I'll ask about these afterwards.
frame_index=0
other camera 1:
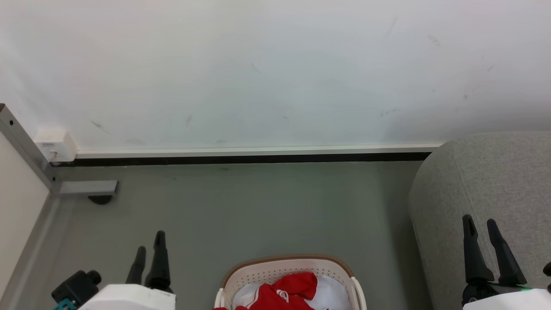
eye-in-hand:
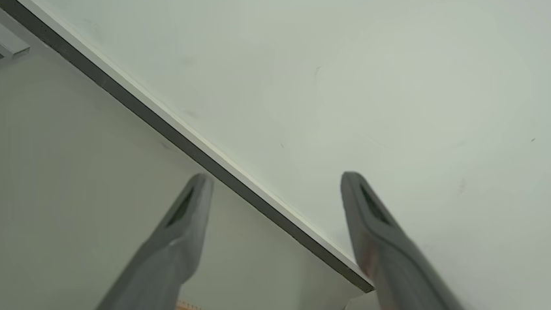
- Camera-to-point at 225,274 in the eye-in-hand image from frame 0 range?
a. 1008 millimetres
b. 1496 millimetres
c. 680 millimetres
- c
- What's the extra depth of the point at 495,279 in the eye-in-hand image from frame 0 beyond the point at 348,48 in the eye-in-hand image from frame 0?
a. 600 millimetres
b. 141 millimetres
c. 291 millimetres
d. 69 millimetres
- c
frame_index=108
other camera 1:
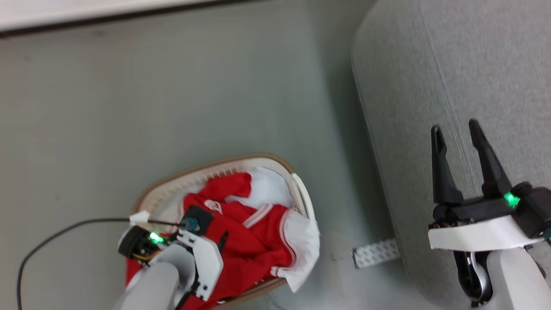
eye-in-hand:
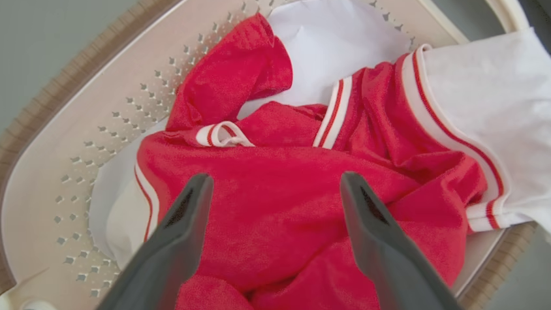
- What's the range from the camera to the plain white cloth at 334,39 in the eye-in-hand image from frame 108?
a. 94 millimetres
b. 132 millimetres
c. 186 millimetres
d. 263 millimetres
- d
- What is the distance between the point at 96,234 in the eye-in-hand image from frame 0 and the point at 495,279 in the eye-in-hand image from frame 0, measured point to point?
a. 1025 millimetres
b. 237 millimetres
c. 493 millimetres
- a
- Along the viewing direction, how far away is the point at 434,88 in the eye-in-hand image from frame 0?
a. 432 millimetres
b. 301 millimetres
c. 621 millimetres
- c
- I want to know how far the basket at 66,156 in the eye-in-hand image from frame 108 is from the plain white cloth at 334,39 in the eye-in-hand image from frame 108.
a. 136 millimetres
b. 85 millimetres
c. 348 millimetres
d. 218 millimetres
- d
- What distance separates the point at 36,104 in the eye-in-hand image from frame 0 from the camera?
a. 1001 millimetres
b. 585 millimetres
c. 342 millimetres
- b
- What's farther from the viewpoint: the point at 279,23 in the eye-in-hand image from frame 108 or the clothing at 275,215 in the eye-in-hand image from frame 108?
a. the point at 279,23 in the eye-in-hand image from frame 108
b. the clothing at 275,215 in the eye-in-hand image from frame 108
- a
